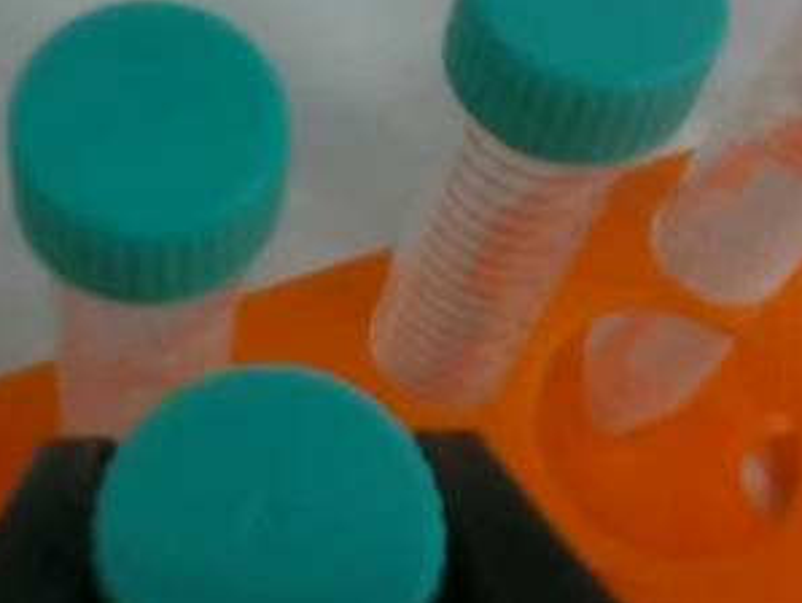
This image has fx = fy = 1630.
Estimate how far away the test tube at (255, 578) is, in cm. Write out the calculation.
Real size: about 1.9 cm
Opposite edges: (92, 578), (442, 578)
Size in pixels = 442 - 92 = 350 px
Depth = focal length * real size / size in pixels = 1630 * 1.9 / 350 = 8.8 cm
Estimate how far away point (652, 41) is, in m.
0.12
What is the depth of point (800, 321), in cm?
18.7
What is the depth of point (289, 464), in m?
0.09
